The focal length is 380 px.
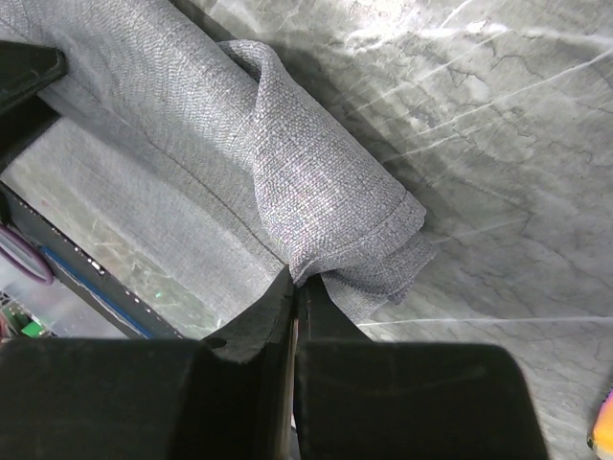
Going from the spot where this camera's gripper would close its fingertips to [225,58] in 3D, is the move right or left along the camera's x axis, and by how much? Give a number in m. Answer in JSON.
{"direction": "left", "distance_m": 0.024}

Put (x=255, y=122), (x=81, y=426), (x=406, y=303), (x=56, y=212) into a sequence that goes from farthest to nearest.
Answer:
(x=56, y=212) → (x=406, y=303) → (x=255, y=122) → (x=81, y=426)

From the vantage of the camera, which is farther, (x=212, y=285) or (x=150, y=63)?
(x=212, y=285)

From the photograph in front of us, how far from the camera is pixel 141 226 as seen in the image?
0.222 m

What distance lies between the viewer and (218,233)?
18.9 cm

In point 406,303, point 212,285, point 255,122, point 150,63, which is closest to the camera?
point 255,122

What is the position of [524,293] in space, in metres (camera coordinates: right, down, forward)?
(0.072, 0.023, 0.128)

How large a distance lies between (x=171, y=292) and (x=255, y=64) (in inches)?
8.55

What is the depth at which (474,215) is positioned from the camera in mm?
119

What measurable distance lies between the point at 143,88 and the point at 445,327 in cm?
15.6

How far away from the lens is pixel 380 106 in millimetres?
113

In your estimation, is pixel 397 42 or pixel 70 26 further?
pixel 70 26

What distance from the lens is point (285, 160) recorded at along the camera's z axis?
111 mm

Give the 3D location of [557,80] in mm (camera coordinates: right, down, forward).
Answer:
(57, -34, 87)

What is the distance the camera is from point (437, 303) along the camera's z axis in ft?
0.498

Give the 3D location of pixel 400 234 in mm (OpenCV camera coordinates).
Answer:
(26, 2, 113)

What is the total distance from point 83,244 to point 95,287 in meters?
0.075

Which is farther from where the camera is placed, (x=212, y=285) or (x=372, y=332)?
(x=212, y=285)

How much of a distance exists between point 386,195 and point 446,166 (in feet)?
0.069

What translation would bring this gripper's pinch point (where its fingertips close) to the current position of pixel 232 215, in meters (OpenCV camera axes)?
(-0.032, -0.024, 0.025)

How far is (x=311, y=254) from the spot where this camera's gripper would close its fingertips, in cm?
3.3

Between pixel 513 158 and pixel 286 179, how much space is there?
6.4 centimetres

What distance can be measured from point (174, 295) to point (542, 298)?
9.73 inches

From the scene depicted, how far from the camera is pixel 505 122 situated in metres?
0.098

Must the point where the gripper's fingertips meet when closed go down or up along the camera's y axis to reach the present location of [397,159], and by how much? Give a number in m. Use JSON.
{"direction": "up", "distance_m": 0.040}

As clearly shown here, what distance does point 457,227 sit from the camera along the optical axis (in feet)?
0.411

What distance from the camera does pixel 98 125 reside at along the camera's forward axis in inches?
7.23
